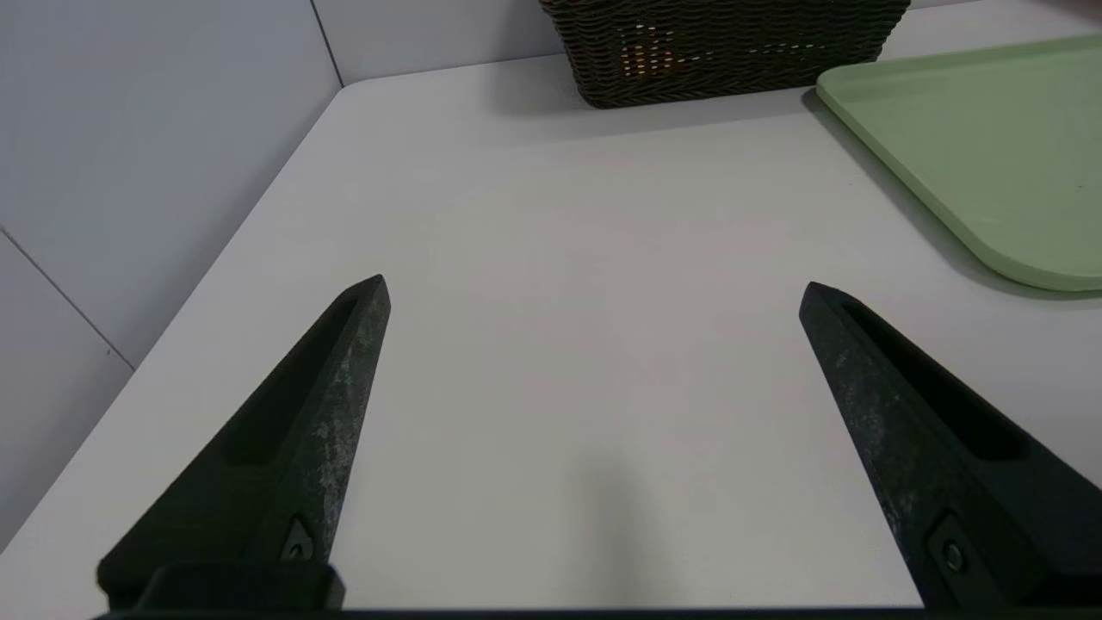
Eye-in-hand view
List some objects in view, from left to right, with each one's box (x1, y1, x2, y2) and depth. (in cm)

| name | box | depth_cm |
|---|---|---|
| dark brown wicker basket | [541, 0, 910, 108] | 41.3 |
| green tray | [818, 35, 1102, 290] | 33.5 |

